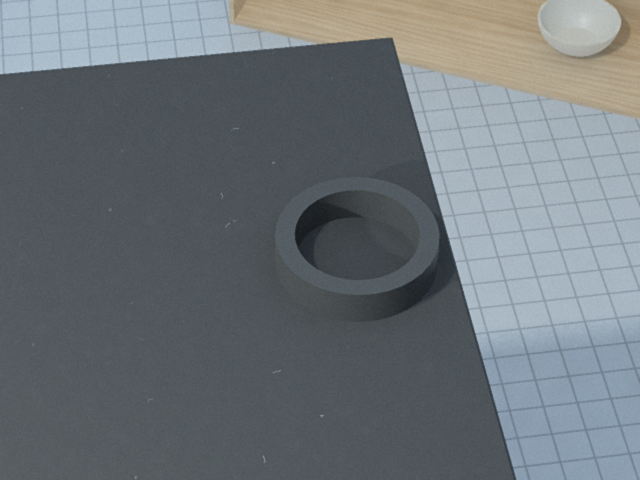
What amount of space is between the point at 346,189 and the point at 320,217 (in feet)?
0.081

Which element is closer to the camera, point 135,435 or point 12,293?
point 135,435

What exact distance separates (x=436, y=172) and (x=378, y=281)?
1114mm

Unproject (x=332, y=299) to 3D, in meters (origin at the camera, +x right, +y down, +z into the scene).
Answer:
(0.007, 0.035, 1.038)

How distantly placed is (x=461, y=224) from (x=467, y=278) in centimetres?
8.7

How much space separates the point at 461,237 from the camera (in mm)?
2066

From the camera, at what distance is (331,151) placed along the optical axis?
1.152 m

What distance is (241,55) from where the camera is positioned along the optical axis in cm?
121.9

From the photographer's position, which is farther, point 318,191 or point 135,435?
point 318,191

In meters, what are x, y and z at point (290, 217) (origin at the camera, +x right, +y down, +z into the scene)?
(-0.018, -0.014, 1.076)

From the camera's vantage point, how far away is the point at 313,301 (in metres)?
1.047

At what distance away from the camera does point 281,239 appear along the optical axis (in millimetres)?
1063

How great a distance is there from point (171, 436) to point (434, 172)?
119.0cm

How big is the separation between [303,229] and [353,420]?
14.6 centimetres

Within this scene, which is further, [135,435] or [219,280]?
[219,280]

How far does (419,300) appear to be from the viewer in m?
1.061

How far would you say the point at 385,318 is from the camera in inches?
41.38

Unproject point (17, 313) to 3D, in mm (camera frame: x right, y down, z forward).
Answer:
(-181, 44, 1053)

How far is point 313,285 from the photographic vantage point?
3.403 ft

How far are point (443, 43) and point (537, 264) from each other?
0.400 metres

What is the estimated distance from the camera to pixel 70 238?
109.6 cm
